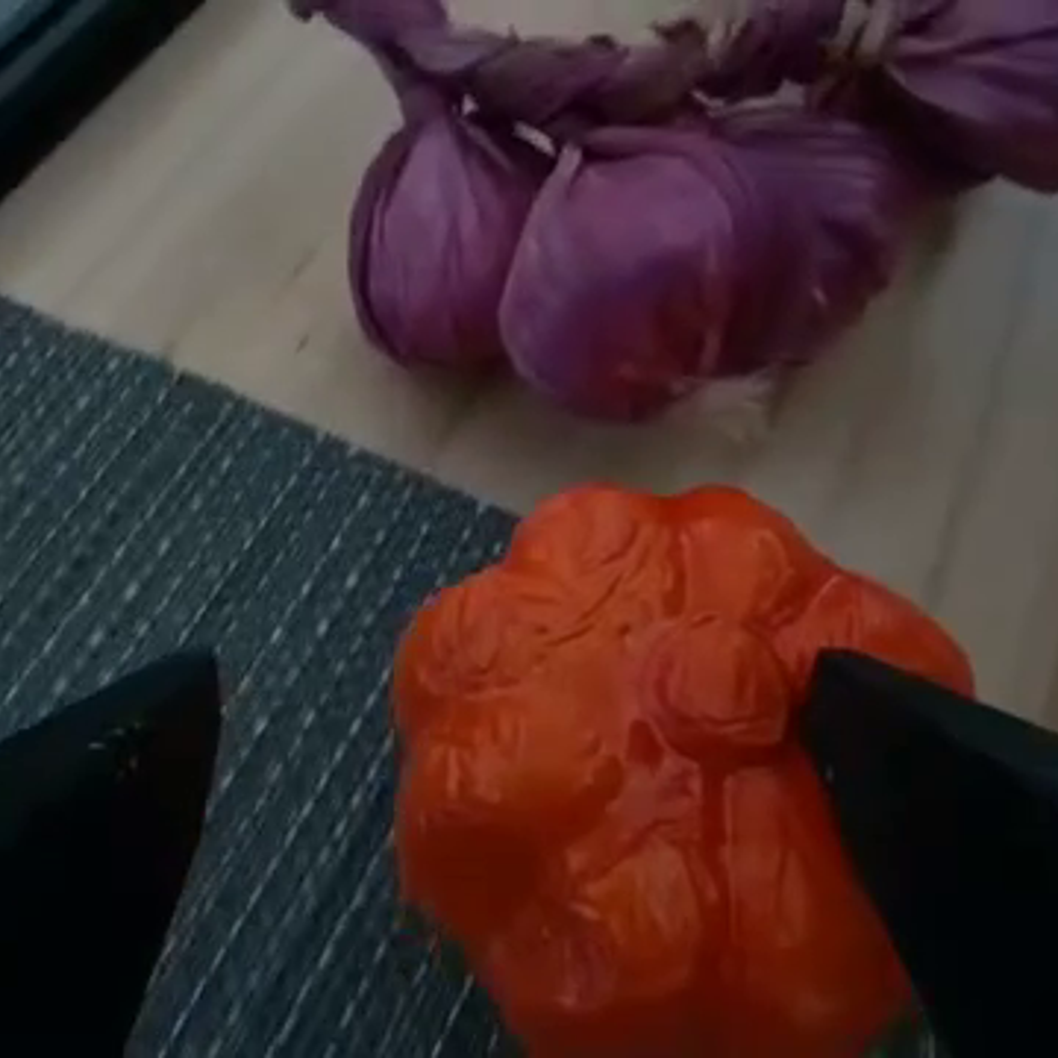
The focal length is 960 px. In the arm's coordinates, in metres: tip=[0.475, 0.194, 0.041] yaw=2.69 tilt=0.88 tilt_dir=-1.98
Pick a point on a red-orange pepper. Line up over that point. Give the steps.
Red-orange pepper: at (662, 747)
Going straight down, the gripper lands at: (535, 703)
Gap right in the picture ≈ 0.014 m
Gap up in the picture ≈ -0.008 m
Picture right, in the arm's axes = (cos(yaw), sin(yaw)) = (cos(2.69), sin(2.69)) = (-0.900, 0.436)
Picture up, in the arm's axes = (-sin(yaw), cos(yaw)) = (-0.436, -0.900)
Move = gap right * picture right + gap up * picture up = 0.014 * (-0.900, 0.436) + (-0.008) * (-0.436, -0.900) = (-0.009, 0.013) m
Target = tip + move = (0.475, 0.194) + (-0.009, 0.013) = (0.466, 0.207) m
Distance to move = sqrt((-0.009)^2 + 0.013^2) = 0.016 m
Lined up before moving (within 0.02 m)? 0.016 < 0.02, so yes
